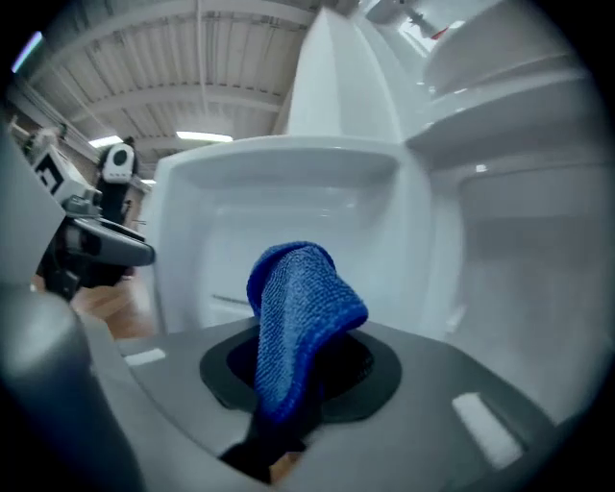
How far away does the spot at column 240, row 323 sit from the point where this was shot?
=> 7.6 centimeters.
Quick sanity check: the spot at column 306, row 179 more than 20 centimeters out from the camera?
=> No.
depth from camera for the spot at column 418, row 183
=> 11.2 centimeters.
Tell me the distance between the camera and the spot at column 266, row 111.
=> 228.2 centimeters.
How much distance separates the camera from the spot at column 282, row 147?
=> 12.7 centimeters.
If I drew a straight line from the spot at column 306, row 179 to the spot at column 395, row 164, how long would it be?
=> 9.2 centimeters.
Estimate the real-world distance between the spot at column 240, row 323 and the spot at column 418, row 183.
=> 18.0 centimeters.
